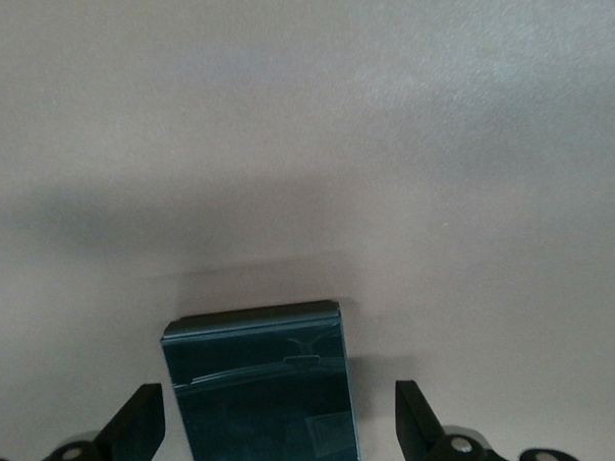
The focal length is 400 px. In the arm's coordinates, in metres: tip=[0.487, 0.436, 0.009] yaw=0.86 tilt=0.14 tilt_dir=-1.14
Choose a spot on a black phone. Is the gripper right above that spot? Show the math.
Black phone: pixel (263, 397)
Where the gripper would land: (279, 389)
Error right in the image ≈ -0.005 m
Error up in the image ≈ 0.005 m (as if seen from straight overhead; perspective puts the point's pixel below the landing spot)
Image right, in the arm's axes = (cos(yaw), sin(yaw)) = (cos(0.86), sin(0.86)) = (0.652, 0.758)
Image up, in the arm's axes = (-sin(yaw), cos(yaw)) = (-0.758, 0.652)
Move = error right × image right + error up × image up = -0.005 × (0.652, 0.758) + 0.005 × (-0.758, 0.652) = (-0.007, -0.001) m
New position = tip + move = (0.487, 0.436) + (-0.007, -0.001) = (0.480, 0.435) m
Distance to move = √((-0.007)² + (-0.001)²) = 0.007 m
Lined up (within 0.02 m)? 0.007 < 0.02, so yes
